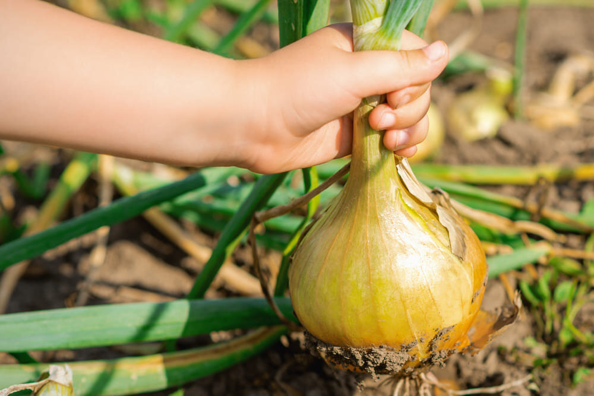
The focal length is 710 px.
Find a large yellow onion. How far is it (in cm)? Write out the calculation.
Pixel: (389, 263)
Endpoints: (360, 107), (408, 368)
Size in pixels = sqrt((408 - 360)^2 + (368 - 107)^2) = 265 px
True size: about 11.5 cm
Distance = focal length * true size / size in pixels = 710 * 11.5 / 265 = 30.8 cm
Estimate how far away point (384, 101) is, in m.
0.305
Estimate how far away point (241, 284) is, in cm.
52.1
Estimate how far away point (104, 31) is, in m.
0.279
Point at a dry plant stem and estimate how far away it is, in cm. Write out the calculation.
Pixel: (281, 212)
Endpoints: (264, 295), (348, 162)
Size in pixels = sqrt((348 - 264)^2 + (295 - 162)^2) = 157 px
True size: about 7.9 cm
Distance = focal length * true size / size in pixels = 710 * 7.9 / 157 = 35.7 cm
